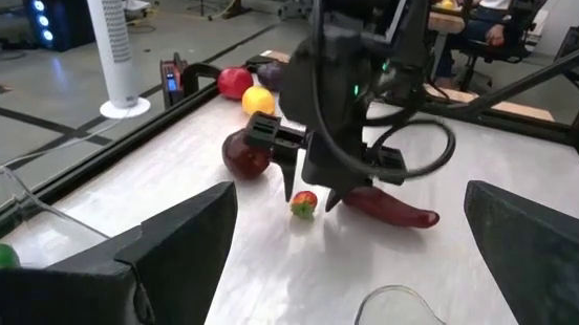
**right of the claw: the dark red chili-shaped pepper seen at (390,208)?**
yes

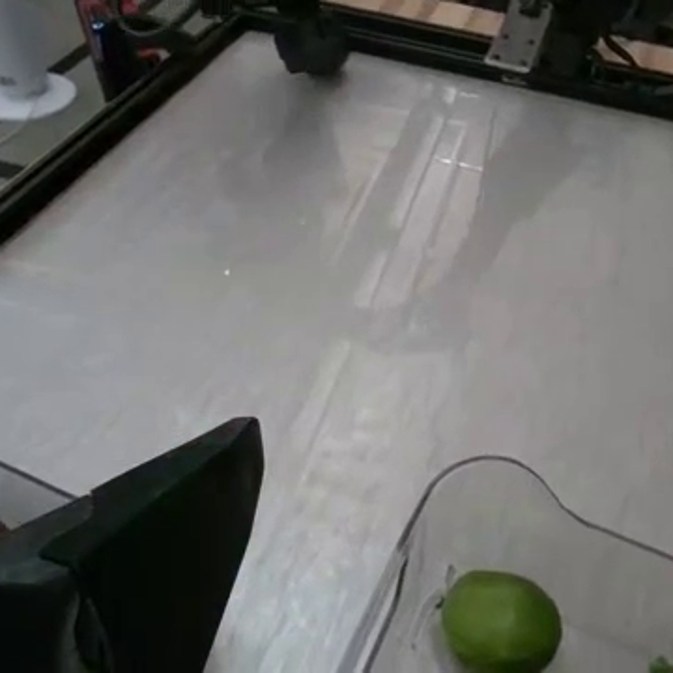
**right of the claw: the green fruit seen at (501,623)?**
yes

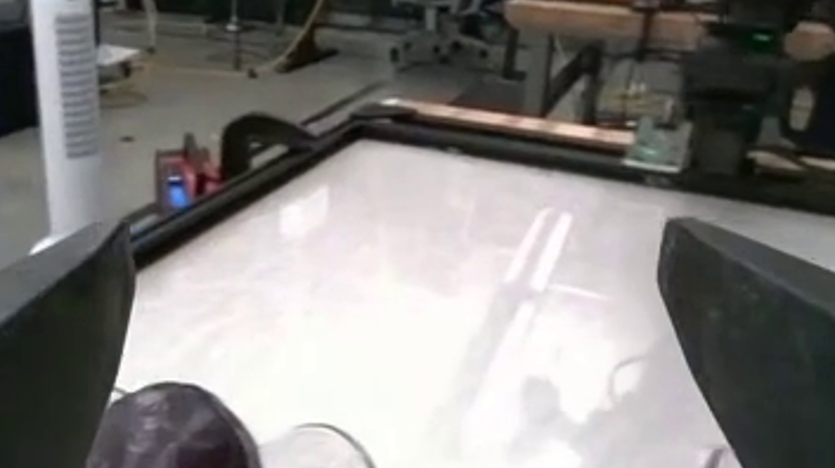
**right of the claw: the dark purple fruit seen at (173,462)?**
no

